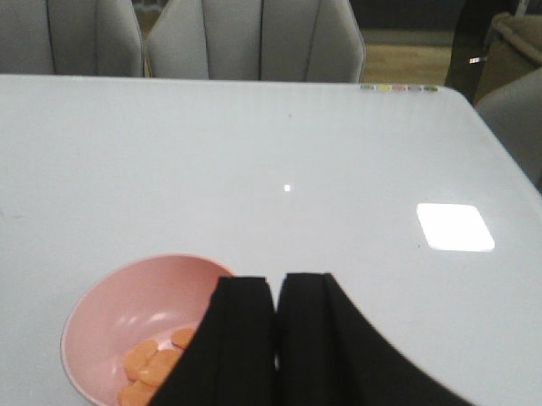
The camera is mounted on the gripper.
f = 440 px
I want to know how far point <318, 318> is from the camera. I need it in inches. Roughly 3.9 in from the viewpoint.
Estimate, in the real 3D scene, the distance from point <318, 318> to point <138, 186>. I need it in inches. 19.3 in
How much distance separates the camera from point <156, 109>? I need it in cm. Roughly 71.8 cm.
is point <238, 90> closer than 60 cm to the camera Nope
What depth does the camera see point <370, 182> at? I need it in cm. About 56.8 cm from the camera.
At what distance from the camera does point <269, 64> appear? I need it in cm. I'd estimate 105.2 cm.
